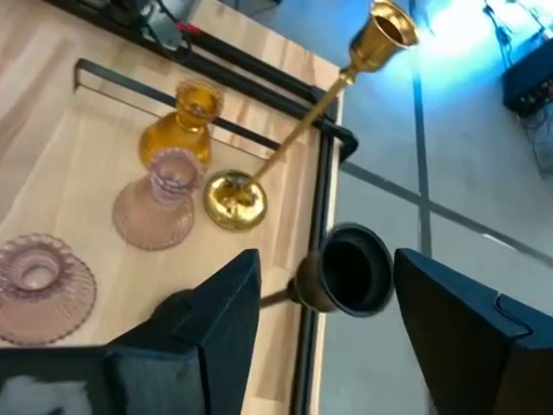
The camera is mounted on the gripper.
Between the spot at column 438, row 150 and the spot at column 154, row 183, which is at greater depth?

the spot at column 438, row 150

Which one is deeper in the image, the spot at column 445, row 179 or the spot at column 146, row 115?

the spot at column 445, row 179

Would you say the spot at column 233, row 266 or the spot at column 398, row 143 is farther from the camera?

the spot at column 398, row 143

What's the z-distance of the spot at column 331, row 24 from the camera?

2.41 m

If you measured straight from the spot at column 146, row 115 to the spot at column 233, row 266 with a ruler, what would you get?

0.33 m

